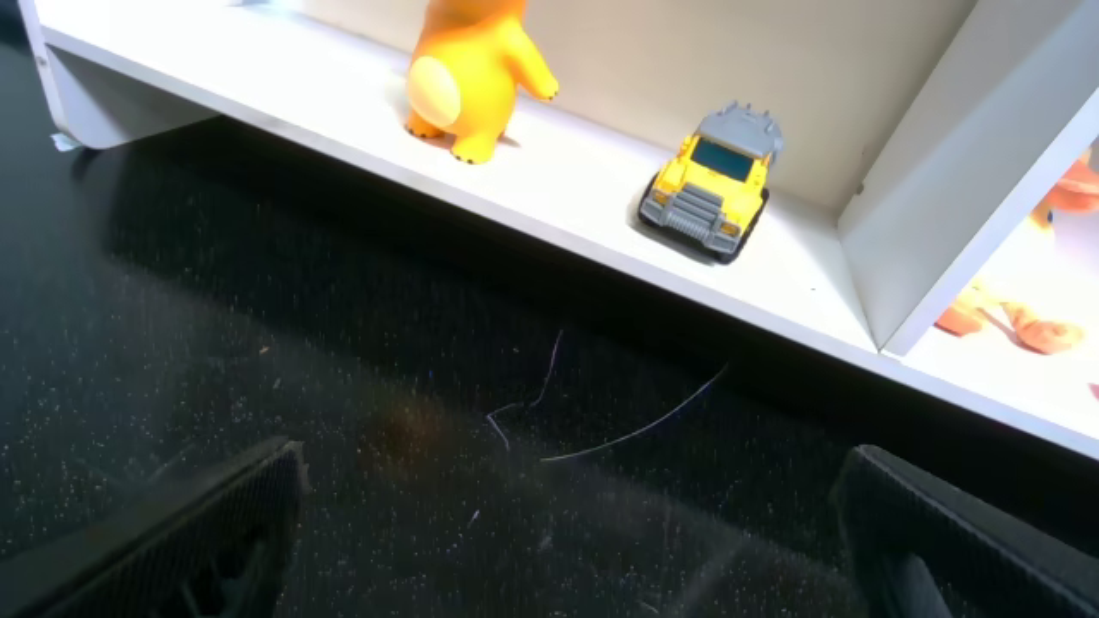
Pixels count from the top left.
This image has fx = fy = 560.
[request] Could you tell me the width of the yellow truck at (713, 177)? In centimeters, please. Digits only.
[reply] 5.4
[request] What's the camera's distance to the orange duck at (467, 78)? In centimeters, please. Digits only.
[reply] 30.6
[request] The yellow truck at (713, 177) is how far from the camera? In centimeters, please. Digits only.
[reply] 29.4
